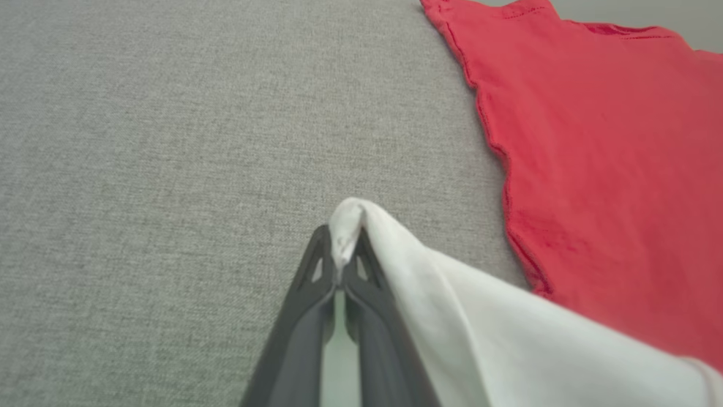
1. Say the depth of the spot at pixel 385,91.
~19.9 cm
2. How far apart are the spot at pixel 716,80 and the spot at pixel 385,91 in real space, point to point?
~22.7 cm
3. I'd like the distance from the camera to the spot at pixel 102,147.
~14.4 cm
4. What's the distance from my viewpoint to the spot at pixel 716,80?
~24.8 cm
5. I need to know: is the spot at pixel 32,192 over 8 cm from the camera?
Yes
